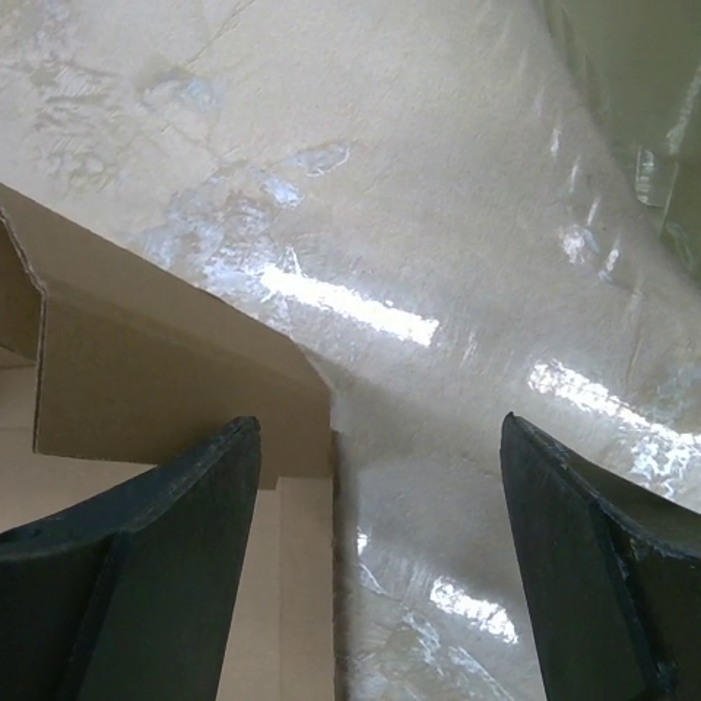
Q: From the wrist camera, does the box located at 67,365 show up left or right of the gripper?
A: left
